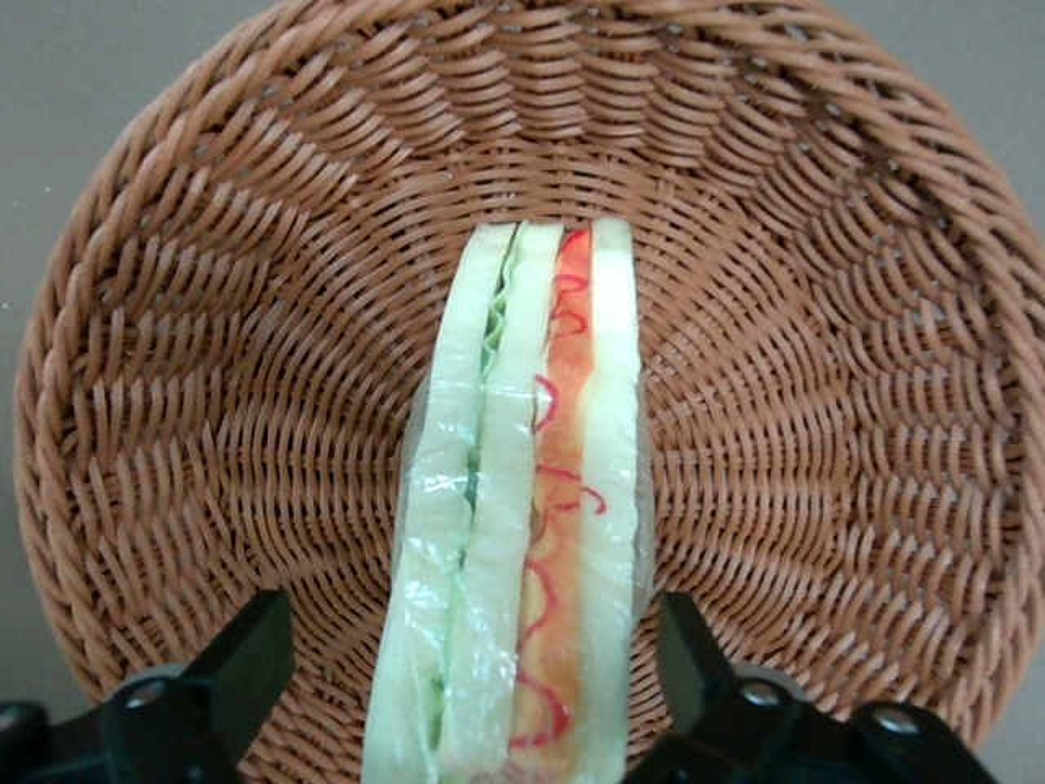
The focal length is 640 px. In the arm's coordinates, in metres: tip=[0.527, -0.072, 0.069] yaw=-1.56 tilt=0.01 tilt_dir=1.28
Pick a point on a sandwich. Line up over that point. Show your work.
Sandwich: pixel (533, 472)
Where the gripper would land: (480, 603)
Error right in the image ≈ 0.014 m
Error up in the image ≈ 0.041 m
Image right, in the arm's axes = (cos(yaw), sin(yaw)) = (cos(-1.56), sin(-1.56)) = (0.011, -1.000)
Image up, in the arm's axes = (-sin(yaw), cos(yaw)) = (1.000, 0.011)
Move = error right × image right + error up × image up = 0.014 × (0.011, -1.000) + 0.041 × (1.000, 0.011) = (0.041, -0.014) m
Target = tip + move = (0.527, -0.072) + (0.041, -0.014) = (0.568, -0.086) m
Length of the move = √(0.041² + (-0.014)²) = 0.043 m
Lined up before the move (within 0.02 m)? 0.043 ≥ 0.02, so no
